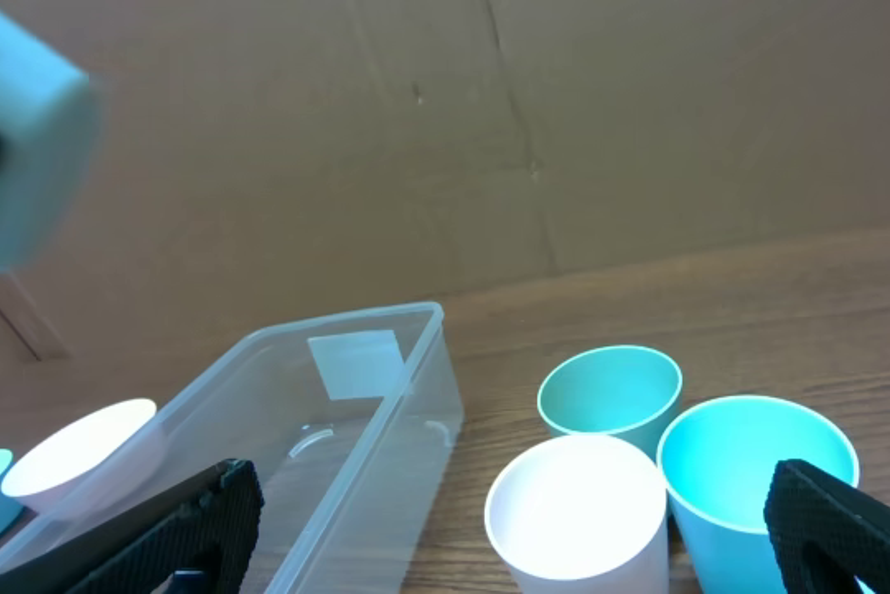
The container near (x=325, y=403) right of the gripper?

no

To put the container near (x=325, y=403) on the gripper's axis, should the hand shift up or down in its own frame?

down

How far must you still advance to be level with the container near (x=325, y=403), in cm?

31.4

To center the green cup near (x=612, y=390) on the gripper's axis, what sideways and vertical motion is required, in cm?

right by 6.3 and down by 11.7

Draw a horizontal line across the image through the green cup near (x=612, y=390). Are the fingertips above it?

no

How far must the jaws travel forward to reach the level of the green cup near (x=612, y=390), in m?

0.202

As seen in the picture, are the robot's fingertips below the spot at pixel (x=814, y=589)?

no

